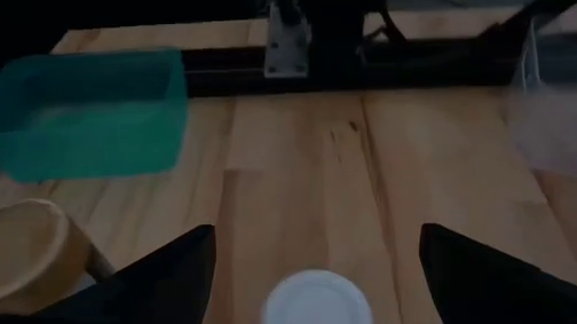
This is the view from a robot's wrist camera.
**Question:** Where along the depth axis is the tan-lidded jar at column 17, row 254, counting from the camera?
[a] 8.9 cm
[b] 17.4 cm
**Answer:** b

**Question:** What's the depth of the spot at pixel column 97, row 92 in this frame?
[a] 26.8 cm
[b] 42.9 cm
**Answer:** b

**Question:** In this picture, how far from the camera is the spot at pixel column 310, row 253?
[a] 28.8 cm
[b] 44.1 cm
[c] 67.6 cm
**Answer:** a

